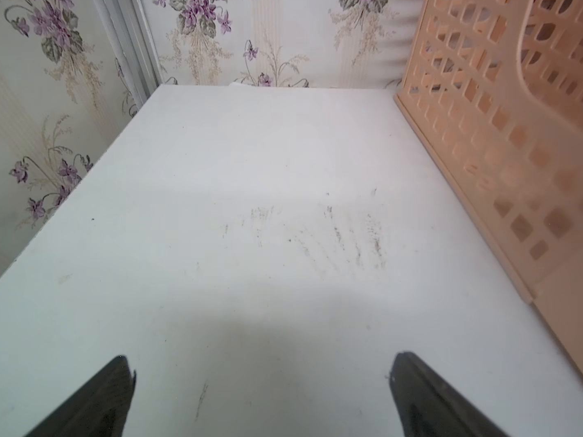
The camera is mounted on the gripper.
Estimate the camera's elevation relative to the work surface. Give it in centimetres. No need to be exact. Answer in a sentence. The camera is at 18 cm.
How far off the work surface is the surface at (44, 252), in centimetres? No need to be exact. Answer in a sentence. It's 0 cm up.
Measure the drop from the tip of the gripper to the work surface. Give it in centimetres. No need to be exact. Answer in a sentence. The tips are 8 cm up.
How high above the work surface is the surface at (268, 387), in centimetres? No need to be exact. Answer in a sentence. It's 0 cm up.
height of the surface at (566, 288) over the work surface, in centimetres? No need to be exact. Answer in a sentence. It's 3 cm up.
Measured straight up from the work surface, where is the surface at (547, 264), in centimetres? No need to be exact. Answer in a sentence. Its height is 3 cm.
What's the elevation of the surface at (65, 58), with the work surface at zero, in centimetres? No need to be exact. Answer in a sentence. Its height is 7 cm.
